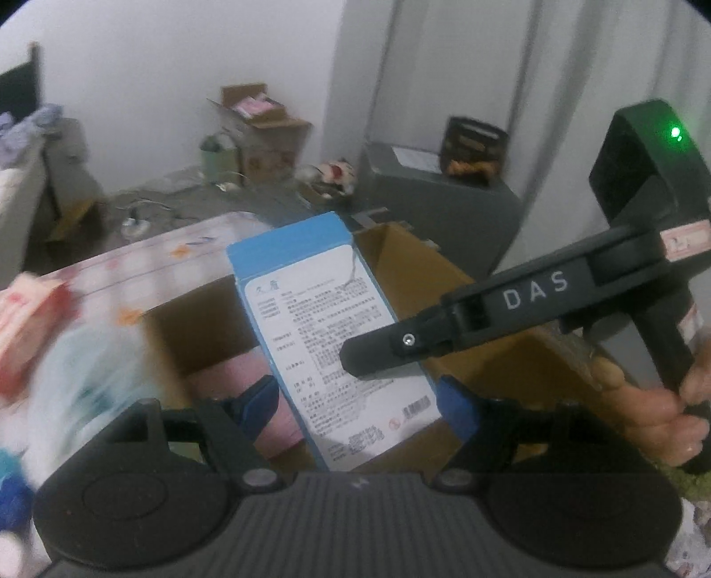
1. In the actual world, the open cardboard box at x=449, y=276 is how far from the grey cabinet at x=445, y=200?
That's roughly 31.5 inches.
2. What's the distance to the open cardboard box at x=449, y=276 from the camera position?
13.8 inches or so.
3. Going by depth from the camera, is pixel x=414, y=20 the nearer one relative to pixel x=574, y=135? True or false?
False.
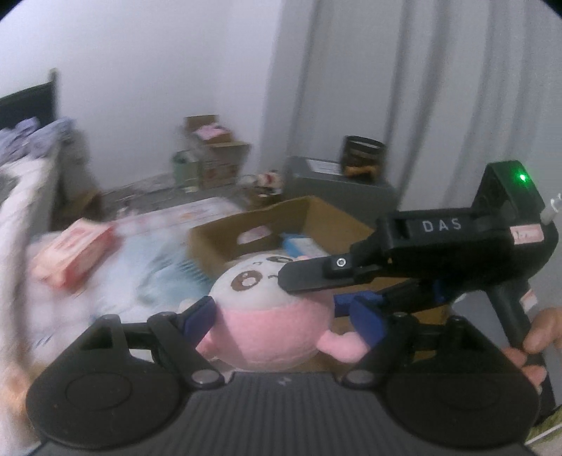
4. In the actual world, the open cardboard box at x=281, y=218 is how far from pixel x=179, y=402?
That's roughly 20.3 inches.
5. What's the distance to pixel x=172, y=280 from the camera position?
12.4 inches or so.
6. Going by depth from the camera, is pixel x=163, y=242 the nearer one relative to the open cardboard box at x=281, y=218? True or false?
True.
